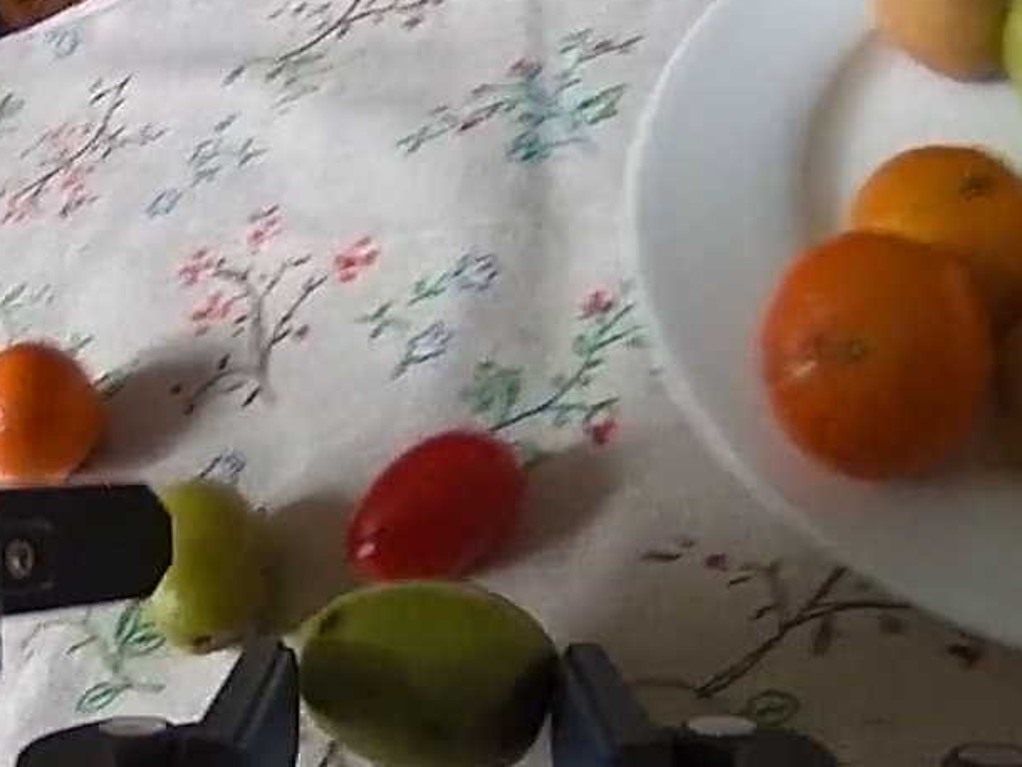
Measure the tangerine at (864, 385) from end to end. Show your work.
Actual span ≈ 3.2 cm
Endpoints: (836, 469), (913, 240)
Span in the image = √((913 - 836)² + (469 - 240)²) = 242 px
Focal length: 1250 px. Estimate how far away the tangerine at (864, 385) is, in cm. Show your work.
Depth = focal length · actual span / span in the image = 1250 · 3.2 / 242 = 16.5 cm
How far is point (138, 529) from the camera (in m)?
0.18
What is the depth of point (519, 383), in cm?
22.6
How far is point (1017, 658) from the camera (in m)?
0.16
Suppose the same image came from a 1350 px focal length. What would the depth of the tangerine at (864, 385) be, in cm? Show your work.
Depth = focal length · actual span / span in the image = 1350 · 3.2 / 242 = 17.9 cm
